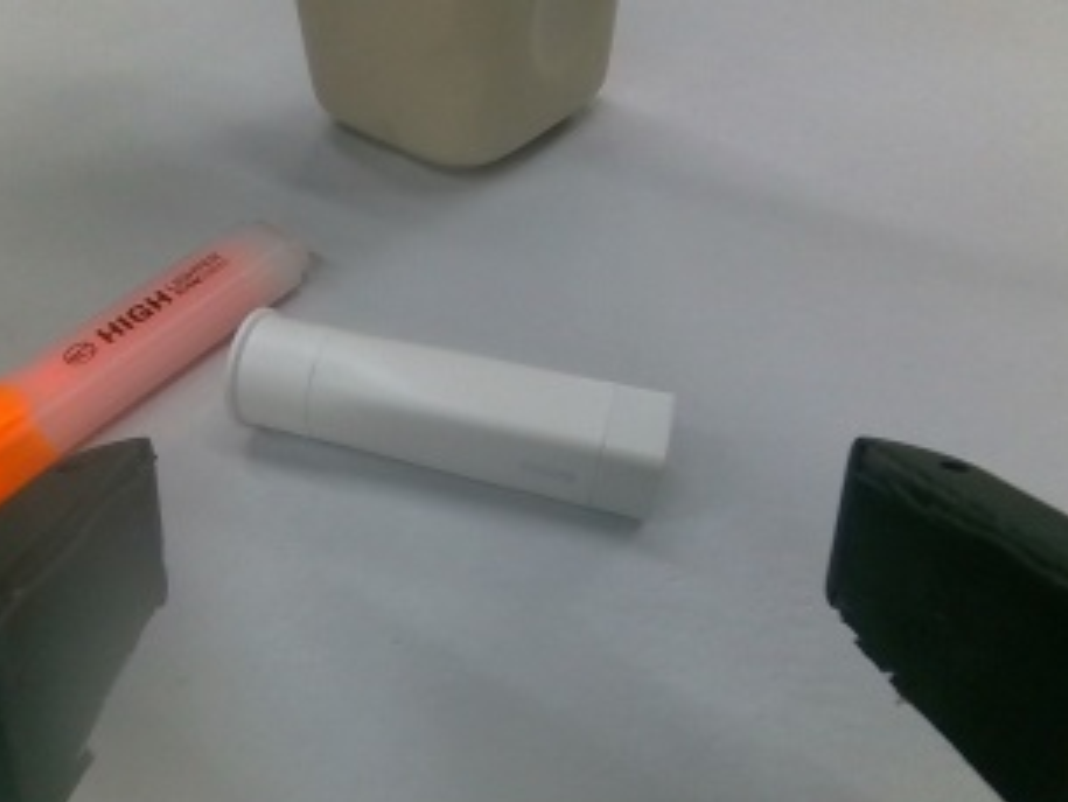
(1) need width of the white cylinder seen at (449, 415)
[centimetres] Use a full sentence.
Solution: The width across the white cylinder seen at (449, 415) works out to 2.4 centimetres.
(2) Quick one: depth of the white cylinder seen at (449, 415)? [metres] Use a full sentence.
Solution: The distance from the camera to the white cylinder seen at (449, 415) is 0.146 metres.
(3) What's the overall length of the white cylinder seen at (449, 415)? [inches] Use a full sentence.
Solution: A ruler laid along the white cylinder seen at (449, 415) would read about 3.4 inches.
